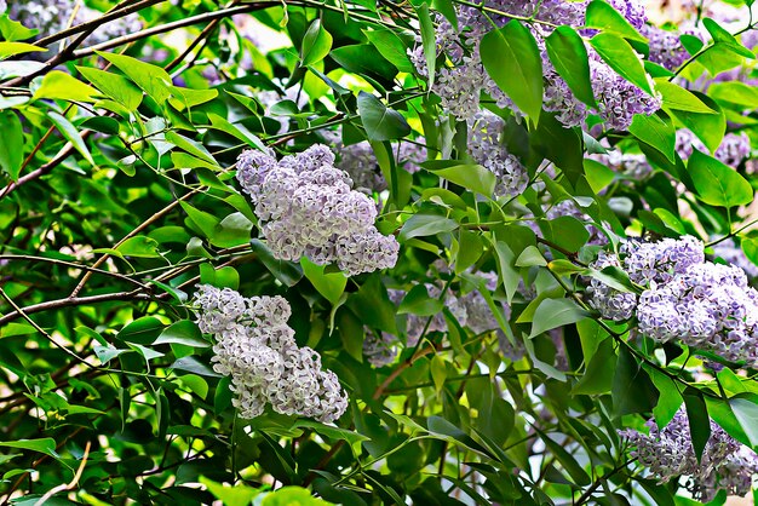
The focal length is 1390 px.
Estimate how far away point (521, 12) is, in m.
1.139
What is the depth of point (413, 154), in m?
1.468
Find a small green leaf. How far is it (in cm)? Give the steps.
Position in the image: (515, 65)
Opposite edges: (500, 28), (538, 121)
Size in the image = √((538 − 500)² + (121 − 28)²) = 100 px
Actual size ≈ 8.0 cm
Distance = focal length × actual size ÷ size in the image = 1390 × 8.0 ÷ 100 = 111.2 cm
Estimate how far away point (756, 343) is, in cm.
116.0
